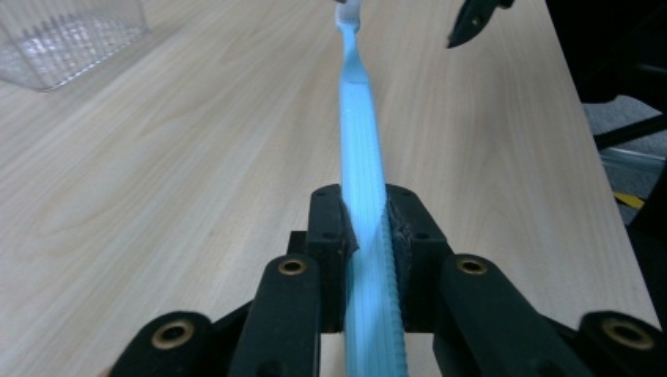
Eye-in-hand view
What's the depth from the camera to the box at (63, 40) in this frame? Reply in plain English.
Roughly 214 mm from the viewpoint.
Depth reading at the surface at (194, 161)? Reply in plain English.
It's about 186 mm away.
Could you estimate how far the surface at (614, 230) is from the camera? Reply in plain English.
Close to 168 mm.
